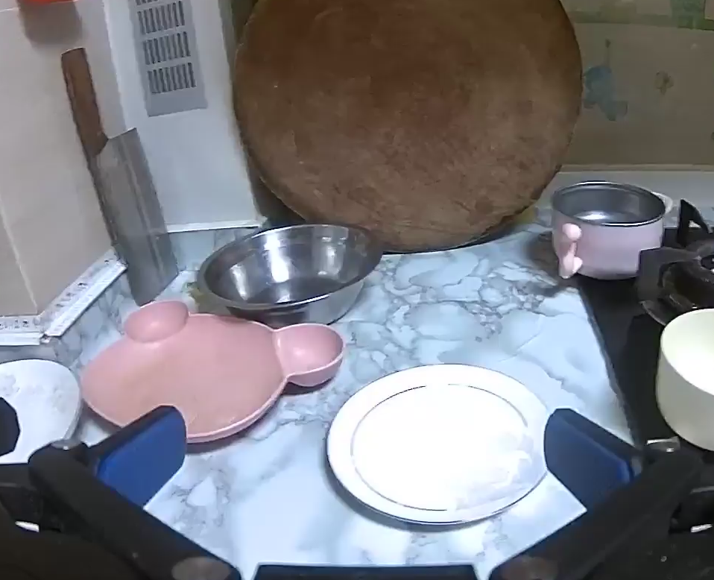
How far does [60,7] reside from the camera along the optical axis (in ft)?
1.55

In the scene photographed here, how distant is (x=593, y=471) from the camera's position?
0.11 m

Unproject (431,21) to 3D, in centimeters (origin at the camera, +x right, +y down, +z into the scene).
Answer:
(7.6, -27.6, 52.3)

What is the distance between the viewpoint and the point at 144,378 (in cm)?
48.6

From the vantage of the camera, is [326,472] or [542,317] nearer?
[326,472]

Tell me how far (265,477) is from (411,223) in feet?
1.20

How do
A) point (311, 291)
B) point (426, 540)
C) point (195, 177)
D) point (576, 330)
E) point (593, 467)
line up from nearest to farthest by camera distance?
point (593, 467) → point (426, 540) → point (576, 330) → point (311, 291) → point (195, 177)

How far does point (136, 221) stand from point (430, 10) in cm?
40.4

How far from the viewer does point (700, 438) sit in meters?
0.31

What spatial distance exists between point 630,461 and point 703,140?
75.9 centimetres

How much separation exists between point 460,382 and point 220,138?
0.40m

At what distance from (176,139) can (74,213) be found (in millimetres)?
161

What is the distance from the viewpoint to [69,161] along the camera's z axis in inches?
20.34

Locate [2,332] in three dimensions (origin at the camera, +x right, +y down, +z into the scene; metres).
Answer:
(-0.360, 0.045, 0.482)

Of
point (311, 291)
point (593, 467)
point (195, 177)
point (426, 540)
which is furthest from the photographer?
point (195, 177)

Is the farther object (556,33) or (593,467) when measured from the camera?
(556,33)

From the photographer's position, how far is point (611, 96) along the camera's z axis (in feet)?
2.16

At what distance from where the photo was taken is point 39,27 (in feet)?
1.45

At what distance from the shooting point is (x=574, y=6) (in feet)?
2.00

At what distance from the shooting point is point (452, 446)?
377 millimetres

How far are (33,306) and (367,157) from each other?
1.263 feet

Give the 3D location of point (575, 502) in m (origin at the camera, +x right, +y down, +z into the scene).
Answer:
(0.139, 0.137, 0.319)

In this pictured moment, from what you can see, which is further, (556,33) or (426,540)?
(556,33)
